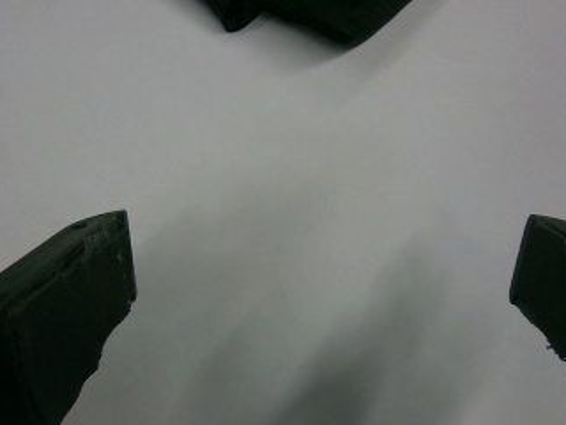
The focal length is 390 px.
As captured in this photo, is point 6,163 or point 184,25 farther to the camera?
point 184,25

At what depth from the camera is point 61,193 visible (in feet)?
0.509

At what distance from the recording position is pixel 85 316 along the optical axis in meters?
0.072

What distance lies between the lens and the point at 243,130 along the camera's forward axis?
17.4cm

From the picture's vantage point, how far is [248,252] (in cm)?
14.7

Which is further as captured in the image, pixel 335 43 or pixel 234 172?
pixel 335 43

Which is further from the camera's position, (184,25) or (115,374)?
(184,25)

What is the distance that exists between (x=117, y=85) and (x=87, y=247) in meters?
0.137

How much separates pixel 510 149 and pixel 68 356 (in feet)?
0.626

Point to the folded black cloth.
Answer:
(310, 15)

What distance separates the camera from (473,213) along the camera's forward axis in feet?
0.527

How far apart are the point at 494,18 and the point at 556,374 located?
0.198m

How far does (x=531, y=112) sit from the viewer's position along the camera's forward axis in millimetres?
191

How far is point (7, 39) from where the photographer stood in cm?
19.8

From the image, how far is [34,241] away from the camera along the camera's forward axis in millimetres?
144

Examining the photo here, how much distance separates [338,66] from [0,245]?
0.169 metres

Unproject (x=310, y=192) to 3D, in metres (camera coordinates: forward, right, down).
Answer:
(0.161, 0.012, -0.008)

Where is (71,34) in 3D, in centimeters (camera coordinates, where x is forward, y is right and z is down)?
(20.2, -11.1, -9.4)
